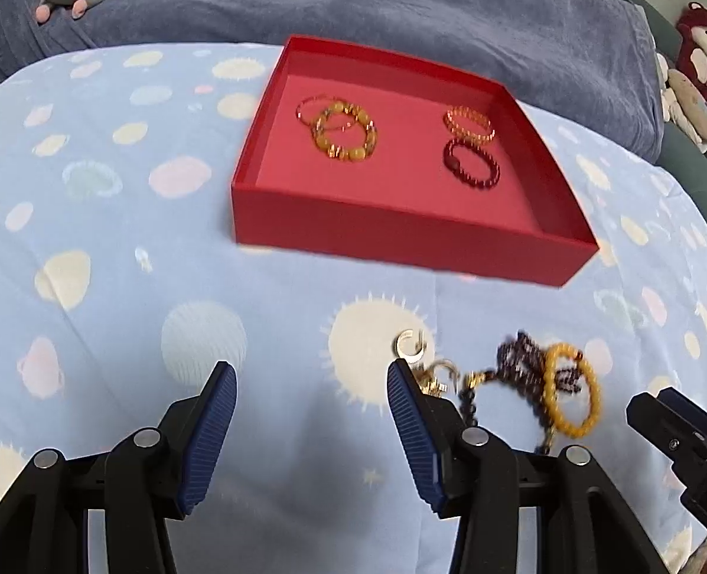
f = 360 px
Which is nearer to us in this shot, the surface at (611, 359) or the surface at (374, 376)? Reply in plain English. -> The surface at (374, 376) sits closer.
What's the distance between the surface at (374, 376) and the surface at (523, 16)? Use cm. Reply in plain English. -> It's about 130.6 cm.
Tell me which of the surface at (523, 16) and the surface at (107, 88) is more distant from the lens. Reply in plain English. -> That's the surface at (523, 16).
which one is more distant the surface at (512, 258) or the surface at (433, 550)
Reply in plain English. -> The surface at (512, 258) is more distant.
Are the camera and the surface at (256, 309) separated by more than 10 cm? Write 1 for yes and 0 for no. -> 1
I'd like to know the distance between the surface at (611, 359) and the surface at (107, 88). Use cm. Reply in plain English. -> Best guess: 54.6 cm.
